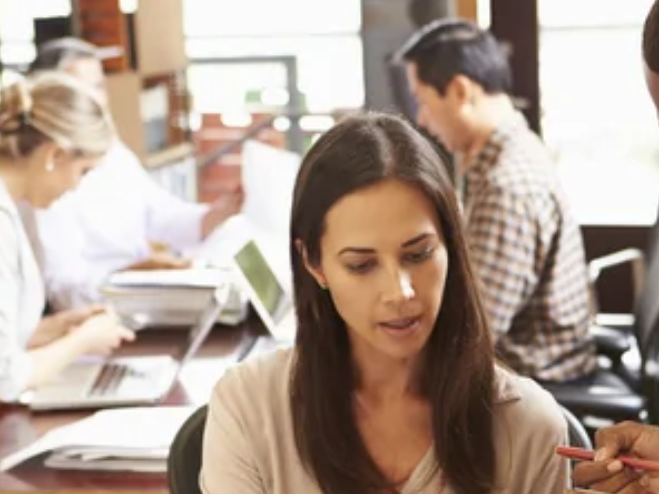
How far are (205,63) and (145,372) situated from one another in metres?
4.13

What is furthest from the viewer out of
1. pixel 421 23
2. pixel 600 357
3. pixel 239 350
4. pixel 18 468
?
pixel 421 23

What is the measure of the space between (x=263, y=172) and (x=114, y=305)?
82 centimetres

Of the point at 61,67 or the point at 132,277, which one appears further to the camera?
the point at 61,67

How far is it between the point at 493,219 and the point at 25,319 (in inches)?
38.0

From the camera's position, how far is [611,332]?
3906 mm

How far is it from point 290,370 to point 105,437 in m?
0.71

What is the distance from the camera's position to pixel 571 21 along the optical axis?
617 cm

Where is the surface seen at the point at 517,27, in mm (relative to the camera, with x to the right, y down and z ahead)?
(733, -856, 6184)

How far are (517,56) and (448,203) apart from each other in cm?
449

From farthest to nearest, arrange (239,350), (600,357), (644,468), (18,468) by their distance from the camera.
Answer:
(600,357)
(239,350)
(18,468)
(644,468)

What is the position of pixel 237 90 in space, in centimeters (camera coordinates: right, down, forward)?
(-40, -68, 693)

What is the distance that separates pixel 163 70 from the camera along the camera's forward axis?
6.16m

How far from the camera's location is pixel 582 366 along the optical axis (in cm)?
359

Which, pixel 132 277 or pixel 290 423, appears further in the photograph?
pixel 132 277

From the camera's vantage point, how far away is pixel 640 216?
6.18 metres

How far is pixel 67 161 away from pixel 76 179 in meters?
0.04

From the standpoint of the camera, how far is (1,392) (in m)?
2.81

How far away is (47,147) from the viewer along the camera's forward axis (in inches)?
126

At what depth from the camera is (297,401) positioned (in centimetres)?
180

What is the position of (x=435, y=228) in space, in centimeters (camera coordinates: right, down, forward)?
(12, -2, 180)

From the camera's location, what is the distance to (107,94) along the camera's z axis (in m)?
5.66

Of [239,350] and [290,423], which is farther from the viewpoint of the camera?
[239,350]
